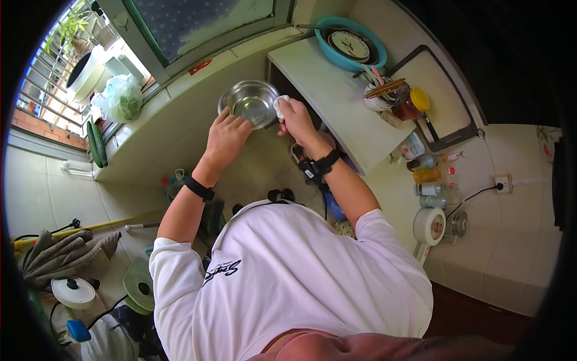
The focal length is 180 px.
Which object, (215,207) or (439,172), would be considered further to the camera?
(215,207)

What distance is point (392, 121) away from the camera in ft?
2.027

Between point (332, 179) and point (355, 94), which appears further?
point (355, 94)

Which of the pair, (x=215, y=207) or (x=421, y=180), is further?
(x=215, y=207)

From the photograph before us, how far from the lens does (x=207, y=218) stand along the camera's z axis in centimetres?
121.6

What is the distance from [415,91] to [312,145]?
1.649 ft

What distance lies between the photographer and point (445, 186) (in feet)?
2.103

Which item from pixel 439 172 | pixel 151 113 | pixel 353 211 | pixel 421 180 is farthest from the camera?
pixel 421 180

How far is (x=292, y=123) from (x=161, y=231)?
1.214ft

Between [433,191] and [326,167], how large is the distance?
2.159ft

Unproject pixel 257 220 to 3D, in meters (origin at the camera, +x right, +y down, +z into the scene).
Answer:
(-0.060, 0.078, 0.391)

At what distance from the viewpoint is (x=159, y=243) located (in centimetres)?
28.7

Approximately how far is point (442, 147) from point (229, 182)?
136.9 cm

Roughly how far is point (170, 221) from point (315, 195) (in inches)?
47.80

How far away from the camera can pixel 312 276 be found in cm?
24.2

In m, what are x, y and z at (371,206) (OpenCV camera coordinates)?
(0.197, 0.052, 0.386)

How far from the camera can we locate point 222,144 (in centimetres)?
37.4

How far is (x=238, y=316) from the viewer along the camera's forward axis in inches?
7.41

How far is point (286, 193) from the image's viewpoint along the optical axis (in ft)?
4.571

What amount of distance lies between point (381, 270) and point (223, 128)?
1.305 ft

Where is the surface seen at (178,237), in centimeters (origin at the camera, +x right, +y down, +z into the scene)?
(-21.4, 10.6, 31.2)

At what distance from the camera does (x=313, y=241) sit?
1.010 feet

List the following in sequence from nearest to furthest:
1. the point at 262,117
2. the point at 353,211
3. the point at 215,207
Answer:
the point at 353,211, the point at 262,117, the point at 215,207
